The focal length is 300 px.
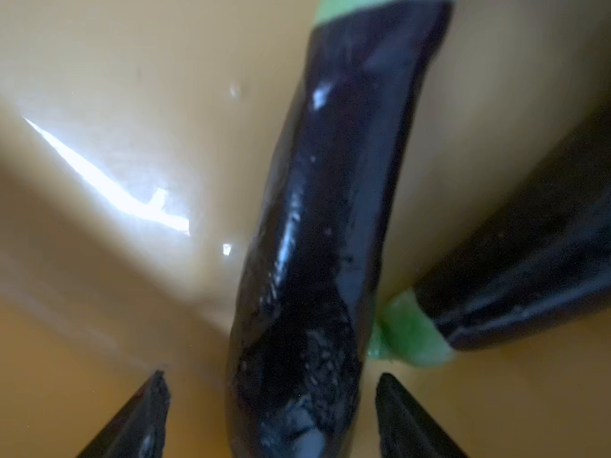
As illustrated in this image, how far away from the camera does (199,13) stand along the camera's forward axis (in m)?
0.07

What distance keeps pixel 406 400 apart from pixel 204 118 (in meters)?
0.09

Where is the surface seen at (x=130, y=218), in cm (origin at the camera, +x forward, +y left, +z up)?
(9.4, 5.9, 0.3)

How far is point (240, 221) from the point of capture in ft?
0.33

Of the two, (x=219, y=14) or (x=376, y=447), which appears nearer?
(x=219, y=14)

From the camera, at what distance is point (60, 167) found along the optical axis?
83 millimetres

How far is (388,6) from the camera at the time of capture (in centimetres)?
6.1

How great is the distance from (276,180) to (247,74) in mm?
31

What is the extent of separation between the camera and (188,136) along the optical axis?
8.4cm

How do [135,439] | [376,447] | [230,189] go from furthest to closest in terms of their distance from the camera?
[376,447]
[230,189]
[135,439]

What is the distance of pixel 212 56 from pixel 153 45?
15mm

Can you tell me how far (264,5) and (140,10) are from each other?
0.03 metres

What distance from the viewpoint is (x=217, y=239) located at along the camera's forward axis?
10.2 cm

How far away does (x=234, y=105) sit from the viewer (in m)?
0.08

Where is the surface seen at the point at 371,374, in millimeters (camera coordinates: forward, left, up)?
(128, -26, -55)

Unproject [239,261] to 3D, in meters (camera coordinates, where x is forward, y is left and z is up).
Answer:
(0.107, 0.024, -0.011)

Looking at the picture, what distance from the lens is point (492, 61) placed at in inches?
3.36

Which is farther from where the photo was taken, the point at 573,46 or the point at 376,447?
the point at 376,447

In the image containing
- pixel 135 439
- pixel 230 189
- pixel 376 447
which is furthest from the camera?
pixel 376 447

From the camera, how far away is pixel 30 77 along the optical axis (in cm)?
7.2

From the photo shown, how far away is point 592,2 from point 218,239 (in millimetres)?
118
